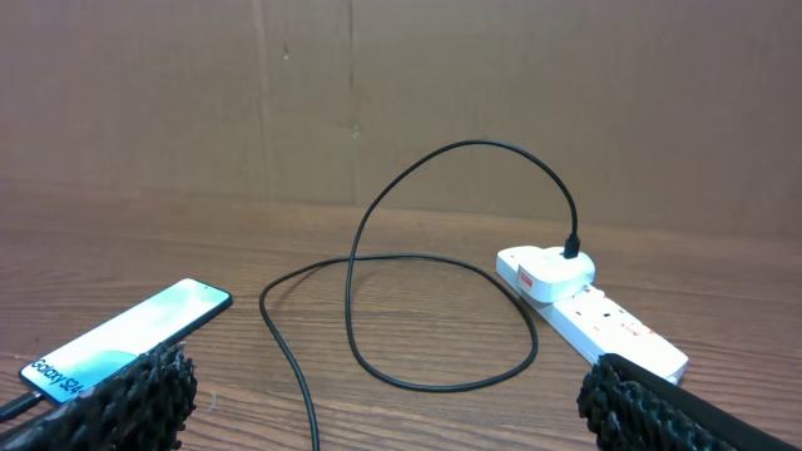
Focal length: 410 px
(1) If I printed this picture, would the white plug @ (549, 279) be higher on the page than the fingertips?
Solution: yes
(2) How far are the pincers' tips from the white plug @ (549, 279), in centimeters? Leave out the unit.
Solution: 31.0
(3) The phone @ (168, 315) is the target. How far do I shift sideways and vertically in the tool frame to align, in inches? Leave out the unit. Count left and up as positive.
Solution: (+8.7, -6.7)
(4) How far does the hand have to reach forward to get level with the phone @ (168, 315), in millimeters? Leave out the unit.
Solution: 243
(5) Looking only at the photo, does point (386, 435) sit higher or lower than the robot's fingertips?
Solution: lower
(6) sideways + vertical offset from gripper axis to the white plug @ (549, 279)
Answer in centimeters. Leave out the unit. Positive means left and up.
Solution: (-13.8, -12.9)
